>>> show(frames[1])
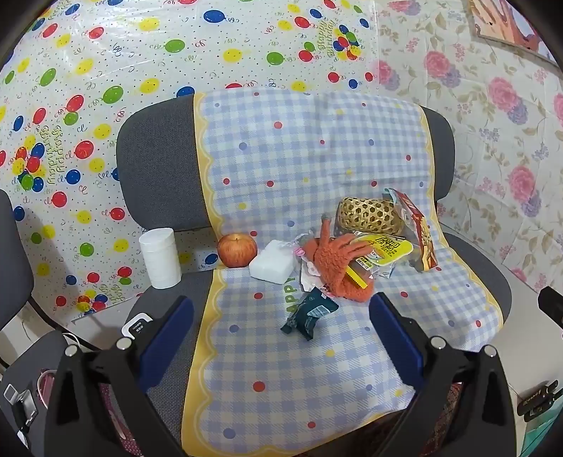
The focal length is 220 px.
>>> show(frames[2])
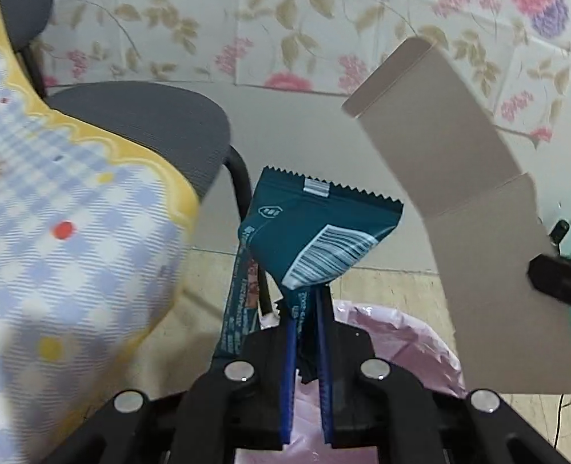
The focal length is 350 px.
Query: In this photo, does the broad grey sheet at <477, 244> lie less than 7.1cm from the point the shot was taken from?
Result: No
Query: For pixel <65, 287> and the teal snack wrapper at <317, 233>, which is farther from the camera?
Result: pixel <65, 287>
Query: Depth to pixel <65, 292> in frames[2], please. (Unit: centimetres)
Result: 17.7
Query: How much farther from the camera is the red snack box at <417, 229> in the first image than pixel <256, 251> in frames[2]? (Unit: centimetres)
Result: 28.7
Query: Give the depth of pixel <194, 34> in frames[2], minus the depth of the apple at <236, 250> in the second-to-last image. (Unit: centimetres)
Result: 7.0
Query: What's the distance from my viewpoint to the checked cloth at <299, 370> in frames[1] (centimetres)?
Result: 24.3
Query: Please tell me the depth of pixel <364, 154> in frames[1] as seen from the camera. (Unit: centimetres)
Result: 45.1
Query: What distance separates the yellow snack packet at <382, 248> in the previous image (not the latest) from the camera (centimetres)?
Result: 36.5
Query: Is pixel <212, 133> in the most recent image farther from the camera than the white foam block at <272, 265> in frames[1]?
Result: No
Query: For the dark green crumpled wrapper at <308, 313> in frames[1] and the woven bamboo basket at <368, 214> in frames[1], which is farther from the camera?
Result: woven bamboo basket
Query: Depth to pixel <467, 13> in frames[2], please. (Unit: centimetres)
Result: 41.8
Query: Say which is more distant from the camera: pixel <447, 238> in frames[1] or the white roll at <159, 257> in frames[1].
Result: pixel <447, 238> in frames[1]
